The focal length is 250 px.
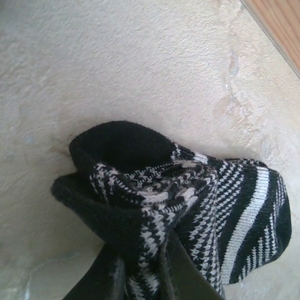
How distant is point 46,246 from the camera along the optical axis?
0.093 metres

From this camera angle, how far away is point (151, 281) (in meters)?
0.072

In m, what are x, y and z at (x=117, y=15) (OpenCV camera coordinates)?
(-0.013, -0.053, 0.095)

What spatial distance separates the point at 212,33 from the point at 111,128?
7.9 cm

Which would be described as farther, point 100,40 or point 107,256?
point 100,40

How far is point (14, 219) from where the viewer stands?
0.084m

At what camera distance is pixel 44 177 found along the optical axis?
8.8 cm

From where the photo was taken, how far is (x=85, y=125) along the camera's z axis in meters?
0.095

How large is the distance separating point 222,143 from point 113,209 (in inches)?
3.97

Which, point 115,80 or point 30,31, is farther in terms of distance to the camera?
point 115,80

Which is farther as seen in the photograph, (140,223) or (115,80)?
(115,80)

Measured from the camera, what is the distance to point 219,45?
5.27 inches

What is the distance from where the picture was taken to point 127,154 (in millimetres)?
95

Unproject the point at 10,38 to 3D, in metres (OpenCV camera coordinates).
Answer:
(-0.044, -0.035, 0.074)

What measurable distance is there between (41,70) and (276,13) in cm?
13.2

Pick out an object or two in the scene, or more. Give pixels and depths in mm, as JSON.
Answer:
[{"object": "striped sock", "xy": [222, 200], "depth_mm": 136}]

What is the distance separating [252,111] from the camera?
0.537ft

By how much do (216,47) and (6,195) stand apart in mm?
122
